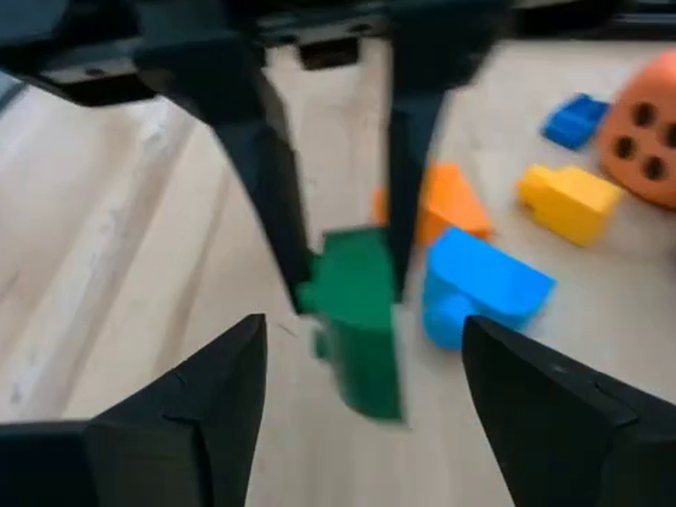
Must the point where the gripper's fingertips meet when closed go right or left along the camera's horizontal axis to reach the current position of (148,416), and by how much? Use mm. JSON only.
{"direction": "left", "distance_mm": 33}

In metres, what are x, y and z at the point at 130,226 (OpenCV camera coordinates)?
(-0.141, -0.019, 0.303)

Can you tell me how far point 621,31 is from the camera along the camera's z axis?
486 mm

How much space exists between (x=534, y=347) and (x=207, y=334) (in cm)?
19.6

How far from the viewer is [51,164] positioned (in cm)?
34.9

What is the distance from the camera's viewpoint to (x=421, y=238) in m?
0.287

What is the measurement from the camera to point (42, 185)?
332 millimetres

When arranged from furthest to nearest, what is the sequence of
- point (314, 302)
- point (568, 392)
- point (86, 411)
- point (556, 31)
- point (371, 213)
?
1. point (371, 213)
2. point (86, 411)
3. point (556, 31)
4. point (314, 302)
5. point (568, 392)

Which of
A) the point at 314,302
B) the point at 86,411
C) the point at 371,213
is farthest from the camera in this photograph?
the point at 371,213

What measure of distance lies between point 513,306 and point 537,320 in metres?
0.042

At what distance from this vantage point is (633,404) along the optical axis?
2.54 inches

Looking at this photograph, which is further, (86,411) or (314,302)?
(86,411)

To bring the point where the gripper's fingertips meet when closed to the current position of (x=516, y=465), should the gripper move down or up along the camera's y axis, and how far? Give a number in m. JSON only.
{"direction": "down", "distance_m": 0.019}

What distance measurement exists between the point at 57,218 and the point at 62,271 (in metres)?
0.053

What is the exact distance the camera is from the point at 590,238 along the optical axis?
0.936ft

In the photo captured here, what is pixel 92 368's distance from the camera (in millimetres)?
233

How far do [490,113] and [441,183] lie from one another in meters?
0.148

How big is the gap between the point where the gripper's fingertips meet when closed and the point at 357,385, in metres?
0.016

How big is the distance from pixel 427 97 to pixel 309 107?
1.001 feet

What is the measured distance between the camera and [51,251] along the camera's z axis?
0.288m

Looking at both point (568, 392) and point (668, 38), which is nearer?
point (568, 392)

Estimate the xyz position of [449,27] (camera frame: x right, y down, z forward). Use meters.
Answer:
(0.026, -0.053, 0.107)

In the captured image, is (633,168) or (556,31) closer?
(556,31)

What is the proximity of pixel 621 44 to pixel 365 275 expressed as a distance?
0.518 m

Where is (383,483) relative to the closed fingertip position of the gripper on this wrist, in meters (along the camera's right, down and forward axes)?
(0.013, 0.081, 0.088)

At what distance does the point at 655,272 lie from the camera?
0.914 feet

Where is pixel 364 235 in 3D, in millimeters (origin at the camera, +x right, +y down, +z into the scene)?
(7, -5, 130)
